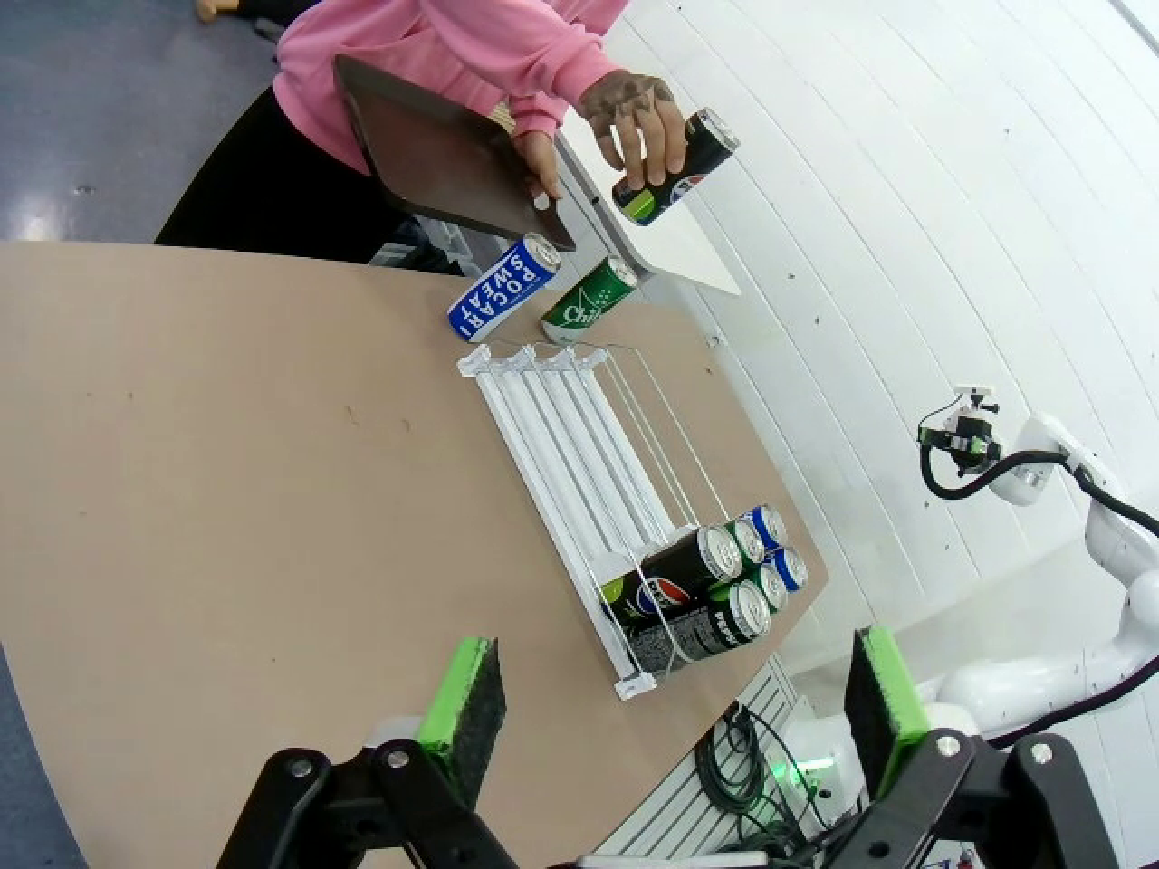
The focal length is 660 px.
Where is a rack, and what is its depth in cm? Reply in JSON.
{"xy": [602, 506], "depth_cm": 72.2}
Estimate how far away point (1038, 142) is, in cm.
150.8
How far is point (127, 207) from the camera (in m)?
1.423
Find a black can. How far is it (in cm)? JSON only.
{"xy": [701, 560], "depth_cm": 55.6}
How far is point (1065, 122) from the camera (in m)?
1.442
